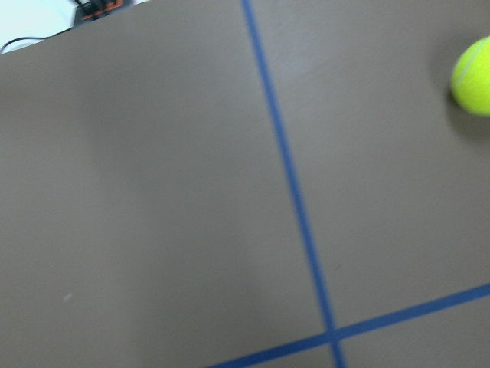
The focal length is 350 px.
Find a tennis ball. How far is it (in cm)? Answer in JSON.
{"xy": [470, 82], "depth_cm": 31.7}
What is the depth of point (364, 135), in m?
0.358
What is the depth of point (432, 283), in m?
0.331
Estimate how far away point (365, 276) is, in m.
0.338
